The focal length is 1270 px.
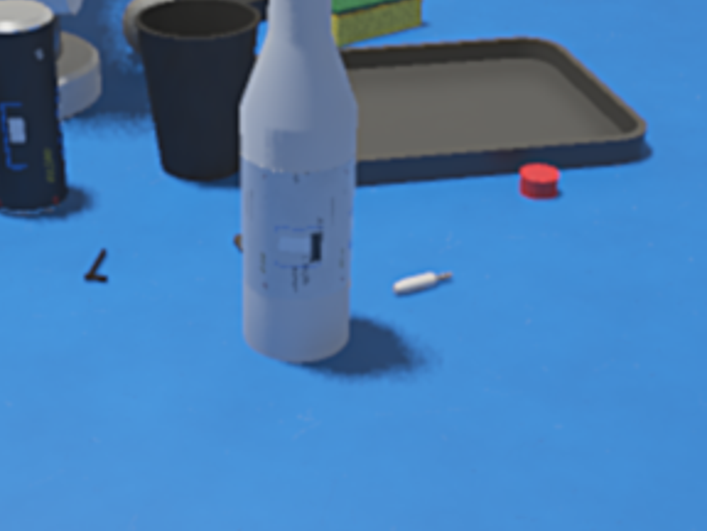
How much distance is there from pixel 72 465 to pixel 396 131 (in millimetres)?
441

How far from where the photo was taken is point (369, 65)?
3.535 feet

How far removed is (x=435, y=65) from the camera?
3.576ft

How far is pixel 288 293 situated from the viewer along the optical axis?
2.220 feet

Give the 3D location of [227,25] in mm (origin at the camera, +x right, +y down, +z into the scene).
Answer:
(-90, -170, 899)

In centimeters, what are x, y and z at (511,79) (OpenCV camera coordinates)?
(13.0, -15.3, 106.5)

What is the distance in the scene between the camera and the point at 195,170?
0.883 meters

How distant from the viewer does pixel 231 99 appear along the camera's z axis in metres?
0.861

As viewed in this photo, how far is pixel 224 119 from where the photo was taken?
2.841ft

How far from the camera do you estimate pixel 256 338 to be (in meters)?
0.701

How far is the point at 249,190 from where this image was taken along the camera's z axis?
66.1cm

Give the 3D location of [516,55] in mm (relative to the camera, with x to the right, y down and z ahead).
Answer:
(139, -180, 1106)

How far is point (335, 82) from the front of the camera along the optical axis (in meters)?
0.634
